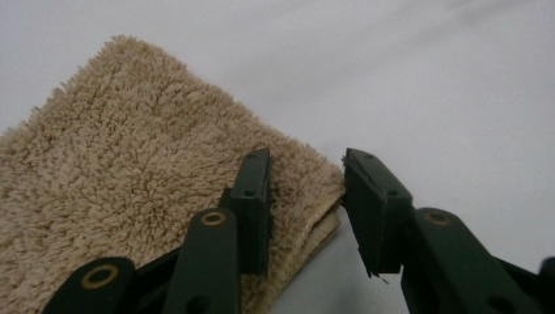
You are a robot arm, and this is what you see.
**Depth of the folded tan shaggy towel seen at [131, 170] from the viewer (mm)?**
92 mm

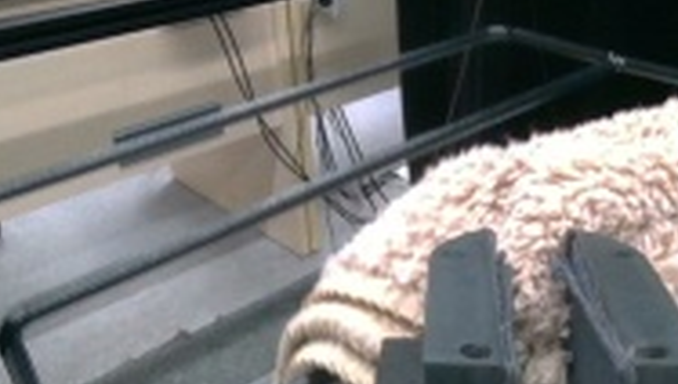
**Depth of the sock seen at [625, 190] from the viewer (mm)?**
111 mm

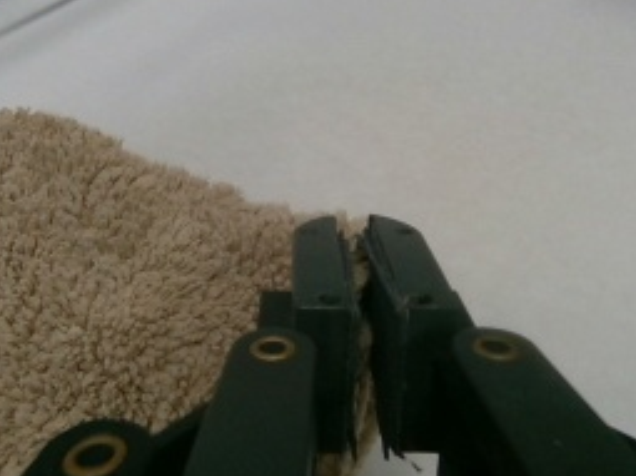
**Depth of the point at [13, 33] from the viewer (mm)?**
192 mm

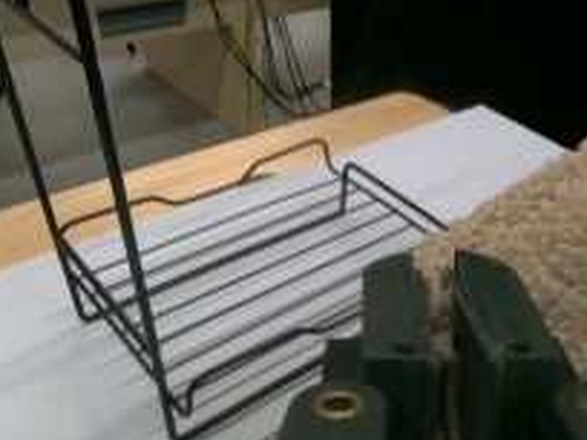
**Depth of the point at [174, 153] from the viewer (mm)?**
1755 mm

